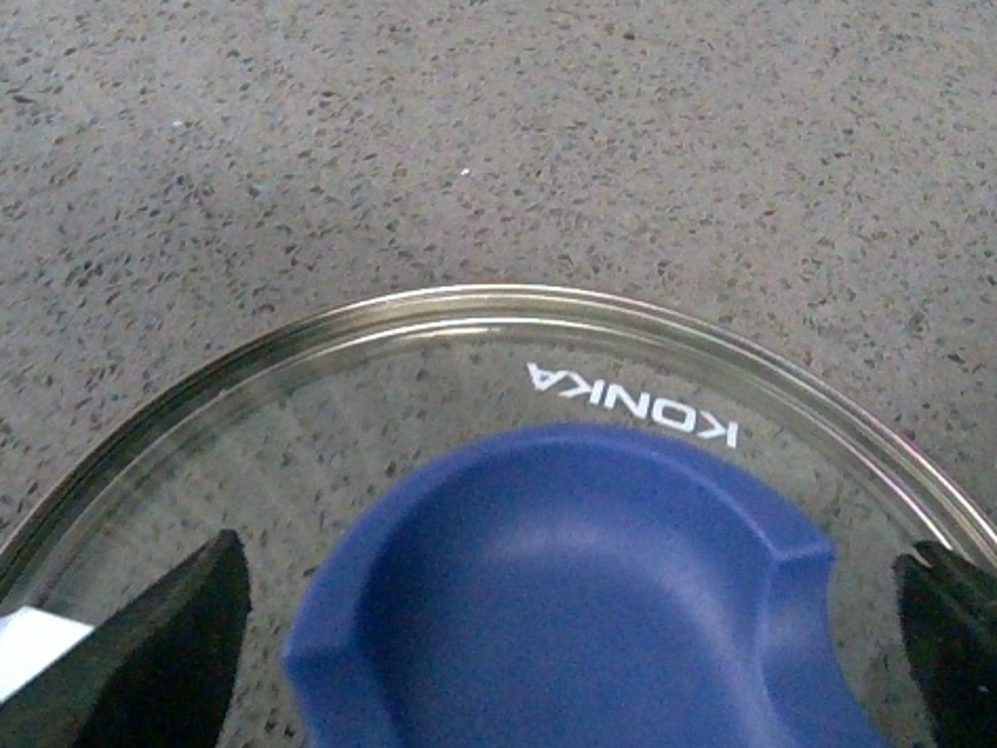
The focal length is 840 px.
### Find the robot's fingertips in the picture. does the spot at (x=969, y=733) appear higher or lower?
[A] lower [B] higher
A

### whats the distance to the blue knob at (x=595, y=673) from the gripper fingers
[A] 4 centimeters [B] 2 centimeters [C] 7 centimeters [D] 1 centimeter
B

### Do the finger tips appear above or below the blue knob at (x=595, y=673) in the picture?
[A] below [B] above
B

